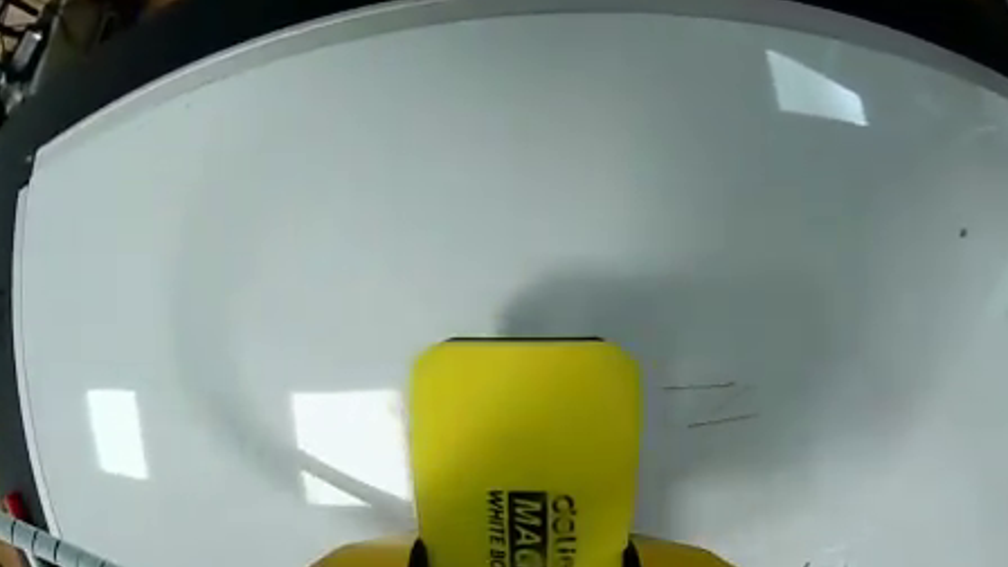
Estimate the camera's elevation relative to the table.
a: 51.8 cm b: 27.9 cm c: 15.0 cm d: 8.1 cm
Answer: c
